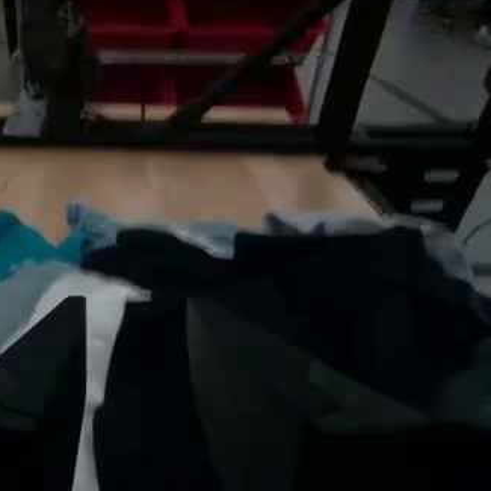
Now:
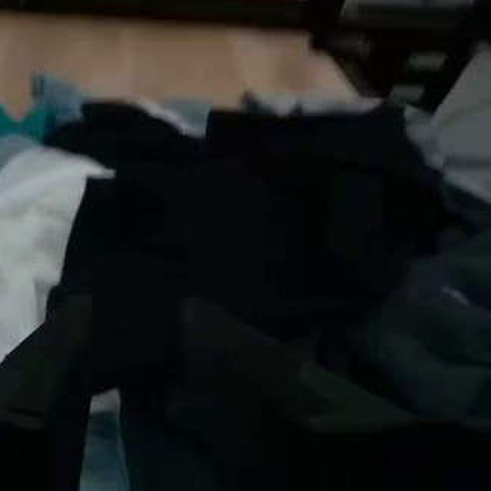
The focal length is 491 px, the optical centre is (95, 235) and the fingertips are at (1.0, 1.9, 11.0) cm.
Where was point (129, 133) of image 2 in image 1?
[160, 257]
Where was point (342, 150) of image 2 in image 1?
[365, 268]
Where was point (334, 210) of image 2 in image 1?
[364, 326]
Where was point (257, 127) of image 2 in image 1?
[282, 248]
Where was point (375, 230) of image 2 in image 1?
[406, 344]
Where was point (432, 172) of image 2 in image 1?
[461, 286]
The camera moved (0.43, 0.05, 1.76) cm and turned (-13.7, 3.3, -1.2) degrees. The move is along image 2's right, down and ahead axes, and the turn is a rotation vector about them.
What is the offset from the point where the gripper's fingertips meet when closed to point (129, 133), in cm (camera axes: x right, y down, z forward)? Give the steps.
In image 1: (160, 257)
Lens distortion: small
Corrected for the turn = (160, 257) rotated by (13.7, -3.3, 1.2) degrees = (133, 140)
Disparity in y = 140 - 133 = 7 px, too small to triangulate
Estimated depth ~ 25.3 cm
Right of the camera = (x - centre x) * depth / focal length = (129 - 95) * 25.3 / 491 = 1.8 cm
Down from the camera = (y - centre y) * depth / focal length = (133 - 235) * 25.3 / 491 = -5.3 cm
Offset = (right, down, depth) - fingertips = (1.8, -5.3, 25.3) - (1.0, 1.9, 11.0) = (0.8, -7.2, 14.3) cm
Between the fingers? no
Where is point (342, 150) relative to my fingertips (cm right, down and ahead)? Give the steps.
In image 1: (365, 268)
Lens distortion: small, but the shift is too small to rely on once the turn is undone
Estimated depth ~ 20.8 cm
Right of the camera = (x - centre x) * depth / focal length = (342 - 95) * 20.8 / 491 = 10.5 cm
Down from the camera = (y - centre y) * depth / focal length = (150 - 235) * 20.8 / 491 = -3.6 cm
Offset = (right, down, depth) - fingertips = (10.5, -3.6, 20.8) - (1.0, 1.9, 11.0) = (9.5, -5.5, 9.8) cm
Between the fingers? no
